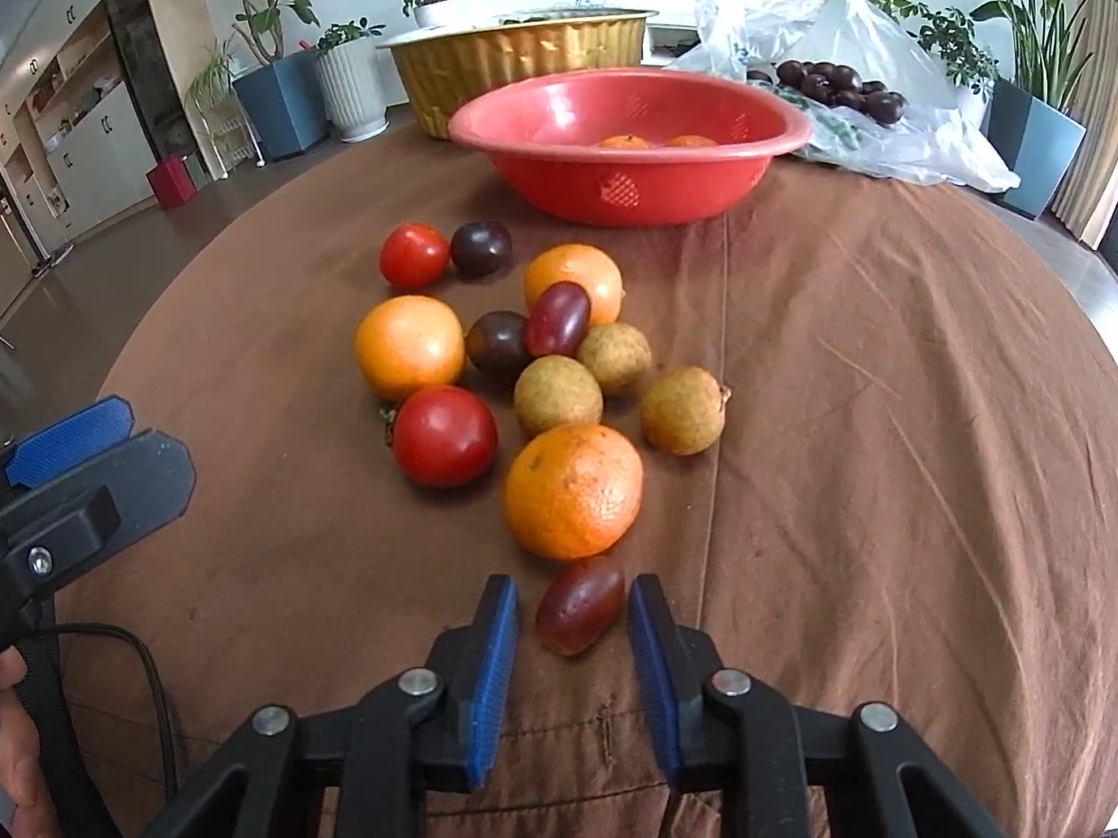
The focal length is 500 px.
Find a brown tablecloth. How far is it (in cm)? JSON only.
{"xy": [895, 429], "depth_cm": 15.5}
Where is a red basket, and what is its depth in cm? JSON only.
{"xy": [627, 136], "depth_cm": 23.0}
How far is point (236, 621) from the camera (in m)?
0.131
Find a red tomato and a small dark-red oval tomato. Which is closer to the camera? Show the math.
Red tomato: at (444, 437), depth ≈ 13.8 cm
Small dark-red oval tomato: at (580, 605), depth ≈ 11.7 cm
Comparison: 11.7 < 13.8
Closer to the camera: small dark-red oval tomato
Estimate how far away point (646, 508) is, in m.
0.146
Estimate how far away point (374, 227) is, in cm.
26.4
